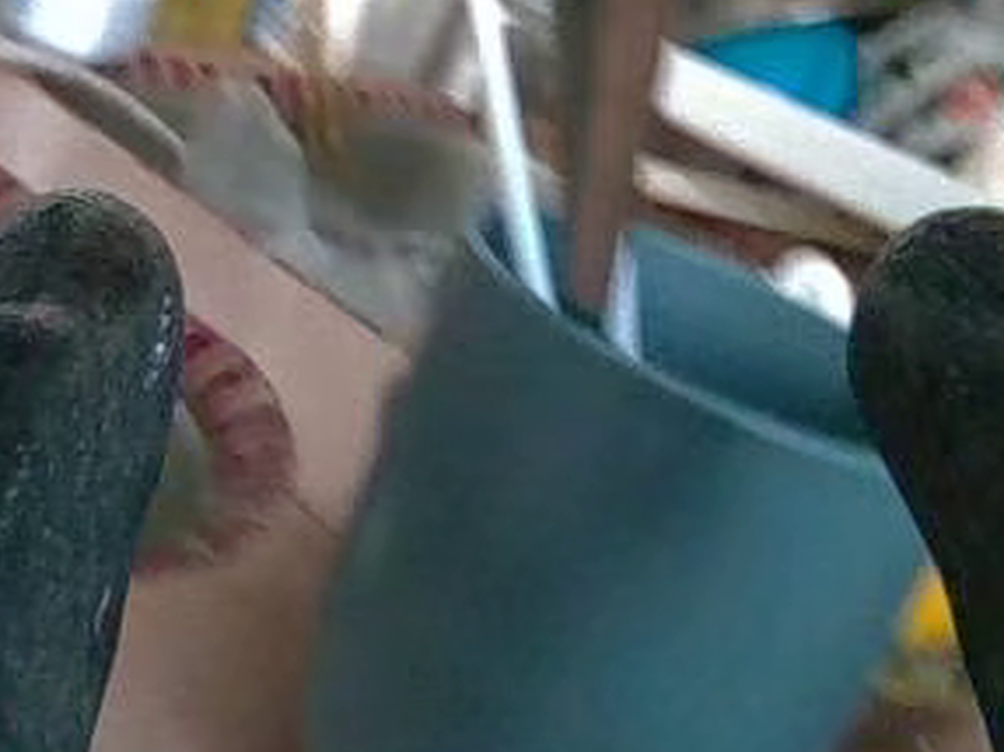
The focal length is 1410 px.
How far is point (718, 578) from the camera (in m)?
0.186
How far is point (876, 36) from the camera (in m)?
0.914
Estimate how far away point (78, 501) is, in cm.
7.7
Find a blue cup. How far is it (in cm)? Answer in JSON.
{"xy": [613, 596], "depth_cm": 18.8}
